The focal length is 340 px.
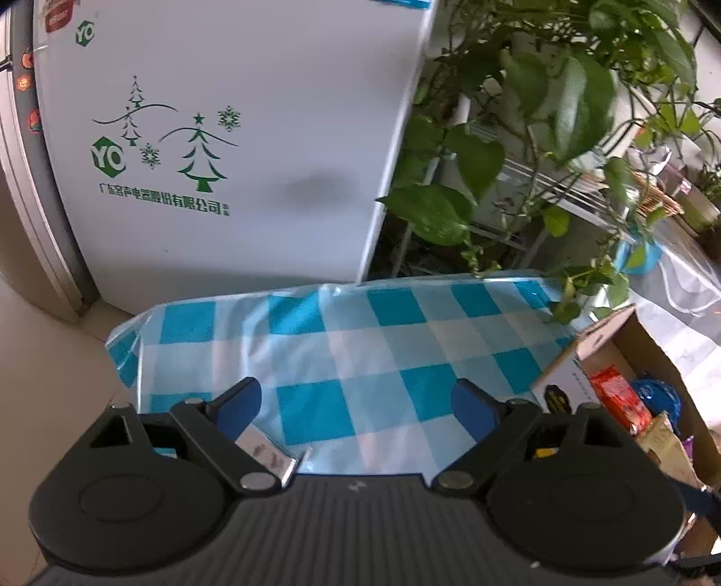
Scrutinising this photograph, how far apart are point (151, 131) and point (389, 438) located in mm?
380

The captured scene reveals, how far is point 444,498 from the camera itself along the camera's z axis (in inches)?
2.13

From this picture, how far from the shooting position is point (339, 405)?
0.270m

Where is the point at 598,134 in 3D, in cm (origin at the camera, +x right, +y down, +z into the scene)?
(17.0, -11.9, 16.9)

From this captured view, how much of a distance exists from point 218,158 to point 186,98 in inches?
2.85

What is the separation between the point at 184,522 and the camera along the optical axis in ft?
0.146

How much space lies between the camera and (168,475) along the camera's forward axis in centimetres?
5.5

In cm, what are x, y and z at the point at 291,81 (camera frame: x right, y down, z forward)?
(-5.3, -17.9, 22.5)

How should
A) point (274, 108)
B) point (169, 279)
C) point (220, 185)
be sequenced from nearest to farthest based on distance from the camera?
point (274, 108)
point (220, 185)
point (169, 279)

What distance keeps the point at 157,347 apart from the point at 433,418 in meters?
0.261

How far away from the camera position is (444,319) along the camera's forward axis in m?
0.367

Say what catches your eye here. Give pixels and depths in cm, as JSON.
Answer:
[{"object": "small silver packet", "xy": [270, 455], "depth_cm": 20.2}, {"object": "white refrigerator", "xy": [253, 135], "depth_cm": 26.6}]

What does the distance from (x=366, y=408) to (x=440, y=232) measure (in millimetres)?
155

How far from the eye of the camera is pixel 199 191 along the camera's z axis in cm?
32.2

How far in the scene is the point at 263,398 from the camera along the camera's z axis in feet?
0.859

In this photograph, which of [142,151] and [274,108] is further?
[142,151]

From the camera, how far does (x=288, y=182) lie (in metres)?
0.298

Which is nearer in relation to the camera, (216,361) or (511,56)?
(511,56)
